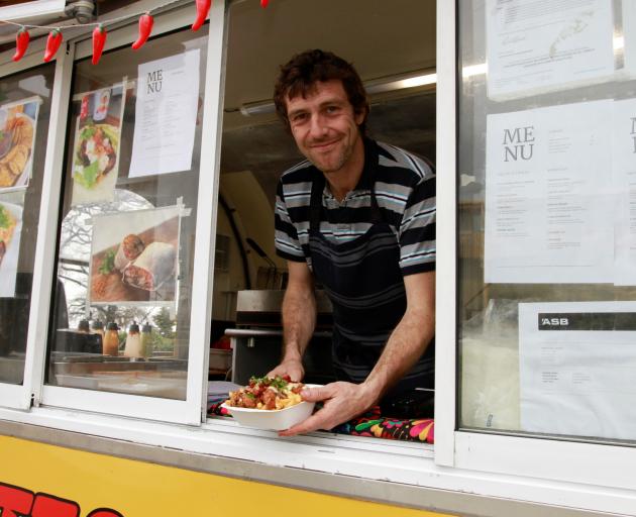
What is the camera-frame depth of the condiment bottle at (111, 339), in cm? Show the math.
Opposite edges: (111, 321), (110, 356)
Real size across the view ≈ 13.4 cm
Size in pixels = √((111 − 110)² + (356 − 321)²) = 35 px
Focal length ≈ 590 px
Depth = focal length × real size / size in pixels = 590 × 13.4 / 35 = 225.9 cm
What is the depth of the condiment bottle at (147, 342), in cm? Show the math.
Opposite edges: (147, 322), (145, 358)
Real size across the view ≈ 13.4 cm
Size in pixels = √((147 − 145)² + (358 − 322)²) = 36 px
Depth = focal length × real size / size in pixels = 590 × 13.4 / 36 = 219.6 cm
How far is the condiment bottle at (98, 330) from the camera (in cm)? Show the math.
Opposite edges: (97, 318), (100, 338)
Real size across the view ≈ 7.8 cm
Size in pixels = √((100 − 97)² + (338 − 318)²) = 20 px
Depth = focal length × real size / size in pixels = 590 × 7.8 / 20 = 230.1 cm
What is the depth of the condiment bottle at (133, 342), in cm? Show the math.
Opposite edges: (135, 321), (131, 358)
Real size across the view ≈ 14.2 cm
Size in pixels = √((135 − 131)² + (358 − 321)²) = 37 px
Depth = focal length × real size / size in pixels = 590 × 14.2 / 37 = 226.4 cm
